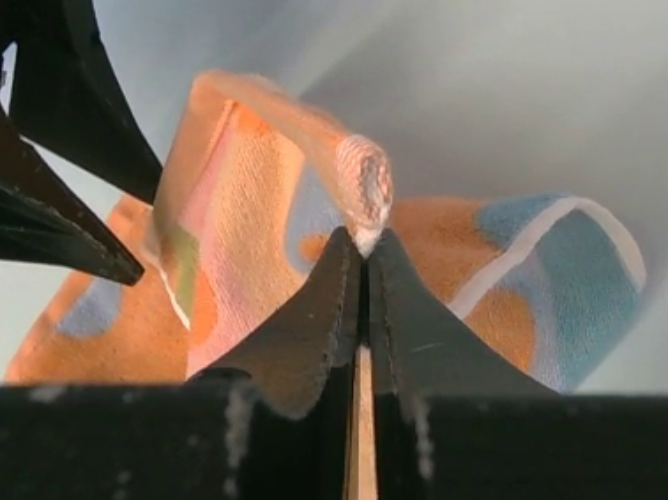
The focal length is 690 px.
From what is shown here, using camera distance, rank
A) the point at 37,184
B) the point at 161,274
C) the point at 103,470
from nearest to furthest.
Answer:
the point at 103,470 → the point at 37,184 → the point at 161,274

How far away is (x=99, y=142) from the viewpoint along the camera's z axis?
290mm

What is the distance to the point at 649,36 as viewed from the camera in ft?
0.916

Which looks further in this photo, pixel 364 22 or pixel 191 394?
pixel 364 22

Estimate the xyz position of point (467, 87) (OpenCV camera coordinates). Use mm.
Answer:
(60, -74, 309)

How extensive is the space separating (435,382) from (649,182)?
0.218 metres

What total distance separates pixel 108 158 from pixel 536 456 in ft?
0.933

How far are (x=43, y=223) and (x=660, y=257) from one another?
9.08 inches

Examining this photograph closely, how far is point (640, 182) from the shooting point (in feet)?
0.870

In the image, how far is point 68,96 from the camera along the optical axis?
27.5 centimetres

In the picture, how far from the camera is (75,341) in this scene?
0.330 meters

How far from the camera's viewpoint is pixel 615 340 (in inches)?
9.96

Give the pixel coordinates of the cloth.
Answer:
(257,198)

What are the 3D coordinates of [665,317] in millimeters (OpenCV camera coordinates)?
(121, 24, 249)

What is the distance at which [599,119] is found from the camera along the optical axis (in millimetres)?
279

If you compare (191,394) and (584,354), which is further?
(584,354)

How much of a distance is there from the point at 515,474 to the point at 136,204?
30.5cm

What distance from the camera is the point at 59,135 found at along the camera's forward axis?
0.290 metres
